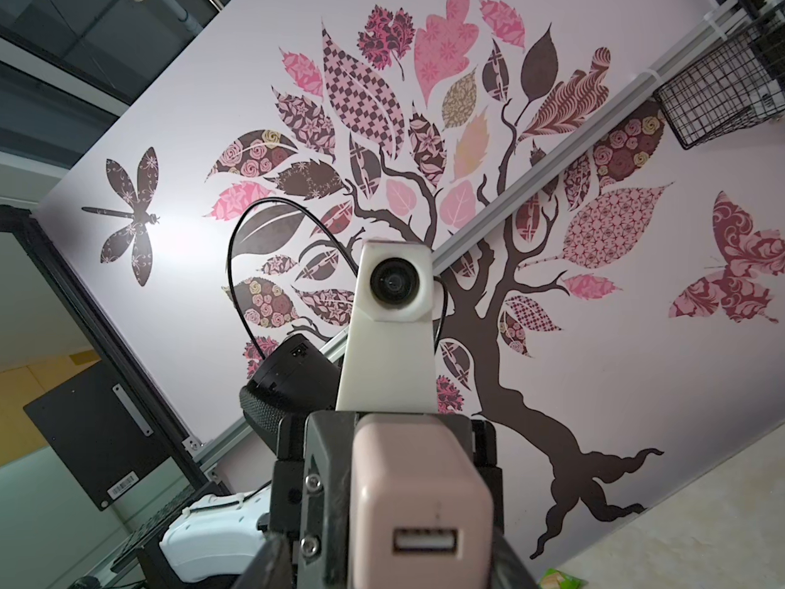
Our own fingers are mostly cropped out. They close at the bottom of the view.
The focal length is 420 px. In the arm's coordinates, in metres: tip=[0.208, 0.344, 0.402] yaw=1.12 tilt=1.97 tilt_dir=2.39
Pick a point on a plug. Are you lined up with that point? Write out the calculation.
Plug: pixel (418, 514)
Where the gripper would land if lowered straight down: (385, 556)
Gap right in the image ≈ 0.014 m
Gap up in the image ≈ -0.018 m (as if seen from straight overhead; perspective puts the point's pixel above the landing spot)
Image right, in the arm's axes = (cos(yaw), sin(yaw)) = (cos(1.12), sin(1.12)) = (0.436, 0.900)
Image up, in the arm's axes = (-sin(yaw), cos(yaw)) = (-0.900, 0.436)
Move = gap right × image right + gap up × image up = 0.014 × (0.436, 0.900) + (-0.018) × (-0.900, 0.436) = (0.022, 0.005) m
Goal = tip + move = (0.208, 0.344) + (0.022, 0.005) = (0.230, 0.349) m
Length of the move = √(0.022² + 0.005²) = 0.023 m
Lined up (within 0.02 m)? 0.023 ≥ 0.02, so no
